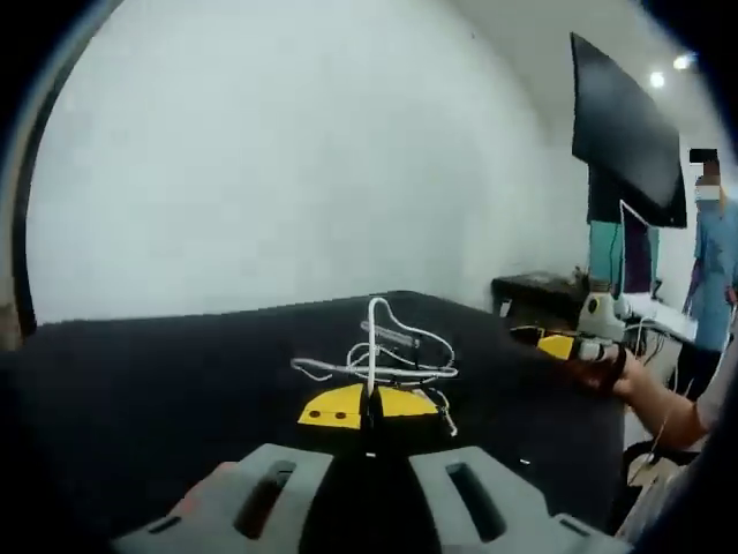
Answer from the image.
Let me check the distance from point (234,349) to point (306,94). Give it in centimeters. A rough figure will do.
Close to 62 cm.
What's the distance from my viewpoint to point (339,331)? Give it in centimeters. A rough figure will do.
Its depth is about 46 cm.
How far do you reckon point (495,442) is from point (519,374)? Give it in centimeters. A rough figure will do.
Roughly 16 cm in a straight line.
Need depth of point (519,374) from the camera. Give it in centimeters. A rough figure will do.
Close to 31 cm.
